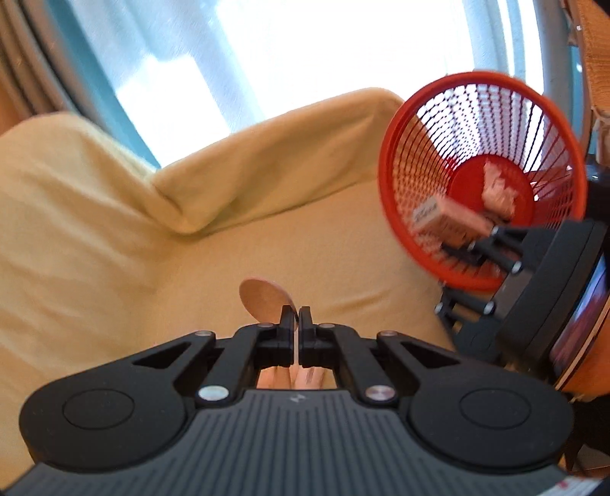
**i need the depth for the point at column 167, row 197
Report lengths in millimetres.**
544

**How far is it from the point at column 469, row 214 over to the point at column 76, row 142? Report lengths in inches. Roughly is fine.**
24

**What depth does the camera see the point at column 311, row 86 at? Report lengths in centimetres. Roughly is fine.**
60

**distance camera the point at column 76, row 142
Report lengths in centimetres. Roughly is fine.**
37

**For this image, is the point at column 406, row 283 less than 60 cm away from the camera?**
Yes

